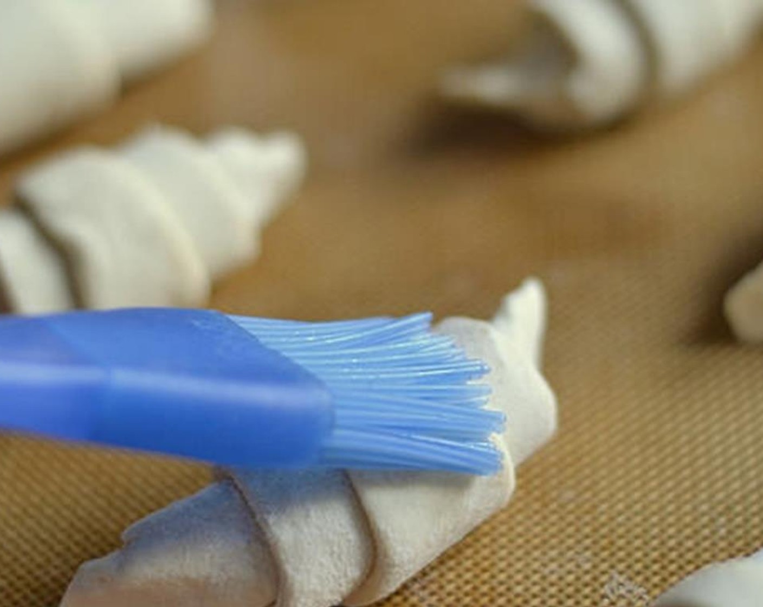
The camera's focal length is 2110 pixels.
1. Is the width of the blue brush bristle @ (x=394, y=393) above 1 cm?
yes
